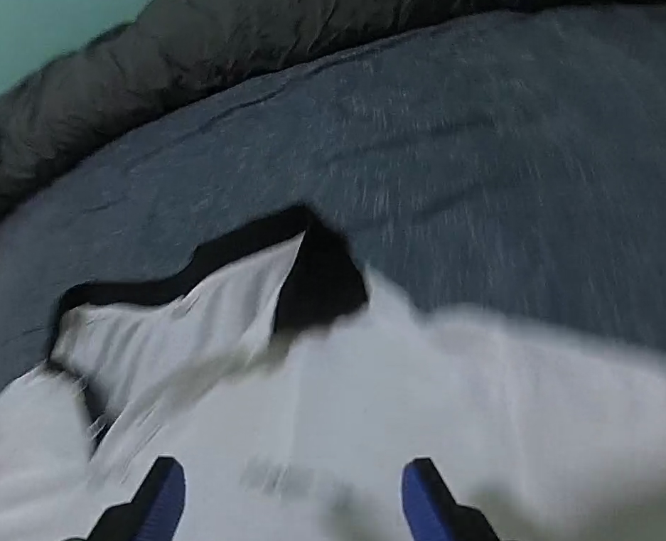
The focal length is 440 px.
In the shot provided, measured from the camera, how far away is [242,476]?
191 mm

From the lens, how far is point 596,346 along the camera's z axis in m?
0.184

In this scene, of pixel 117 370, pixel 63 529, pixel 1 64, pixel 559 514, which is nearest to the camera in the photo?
pixel 559 514

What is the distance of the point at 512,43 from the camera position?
16.43 inches

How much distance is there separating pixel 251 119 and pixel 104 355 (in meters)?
0.328

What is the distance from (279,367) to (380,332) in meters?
0.059

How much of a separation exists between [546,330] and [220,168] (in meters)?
0.352

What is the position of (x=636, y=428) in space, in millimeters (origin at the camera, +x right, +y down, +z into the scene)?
(128, 57, 141)

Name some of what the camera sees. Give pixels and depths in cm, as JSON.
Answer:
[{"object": "blue-grey textured cover", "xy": [578, 150], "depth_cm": 27.8}]

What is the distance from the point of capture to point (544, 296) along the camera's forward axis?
21.4cm

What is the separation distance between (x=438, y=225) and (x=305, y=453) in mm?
163

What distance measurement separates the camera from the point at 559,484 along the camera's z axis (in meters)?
0.142

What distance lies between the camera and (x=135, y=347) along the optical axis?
0.922 feet

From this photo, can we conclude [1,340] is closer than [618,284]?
No

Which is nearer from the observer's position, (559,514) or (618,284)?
(559,514)

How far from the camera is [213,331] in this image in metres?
0.261

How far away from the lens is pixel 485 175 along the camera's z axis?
0.291 metres

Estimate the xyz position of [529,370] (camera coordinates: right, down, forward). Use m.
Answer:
(0.088, 0.041, 0.176)
